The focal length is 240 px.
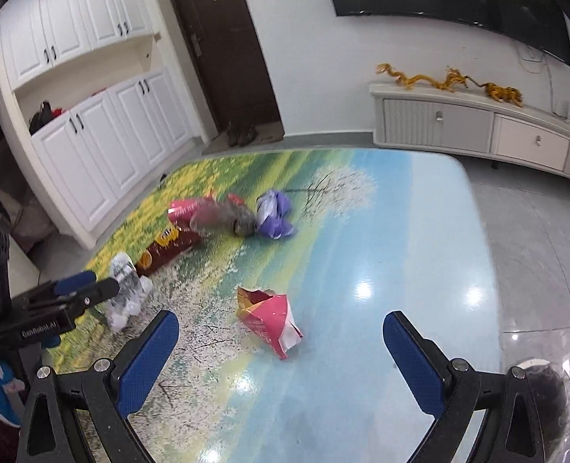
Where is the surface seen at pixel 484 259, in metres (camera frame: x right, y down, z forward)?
(0.192, 0.024, 0.176)

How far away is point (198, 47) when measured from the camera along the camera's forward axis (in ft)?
5.69

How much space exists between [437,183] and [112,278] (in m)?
0.38

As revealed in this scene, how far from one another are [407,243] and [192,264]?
9.20 inches

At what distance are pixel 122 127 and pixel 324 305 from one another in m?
2.00

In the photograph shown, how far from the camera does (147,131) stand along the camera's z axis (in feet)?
5.58

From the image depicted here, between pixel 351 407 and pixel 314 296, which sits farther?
pixel 314 296

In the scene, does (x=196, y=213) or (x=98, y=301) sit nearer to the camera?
(x=98, y=301)

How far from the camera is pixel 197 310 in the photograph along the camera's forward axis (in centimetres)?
21.7

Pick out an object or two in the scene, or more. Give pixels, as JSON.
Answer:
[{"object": "clear wrapper", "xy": [126, 289]}]

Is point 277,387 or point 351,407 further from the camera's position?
point 277,387

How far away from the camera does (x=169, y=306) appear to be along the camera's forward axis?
0.23m

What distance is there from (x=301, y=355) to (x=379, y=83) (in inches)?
52.79

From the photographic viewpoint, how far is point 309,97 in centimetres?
132.5

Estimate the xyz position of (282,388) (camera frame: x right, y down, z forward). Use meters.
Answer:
(-0.001, 0.112, 0.148)

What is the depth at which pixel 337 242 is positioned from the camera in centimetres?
24.1

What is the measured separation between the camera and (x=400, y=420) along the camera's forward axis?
0.11m

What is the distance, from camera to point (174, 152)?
202.8cm
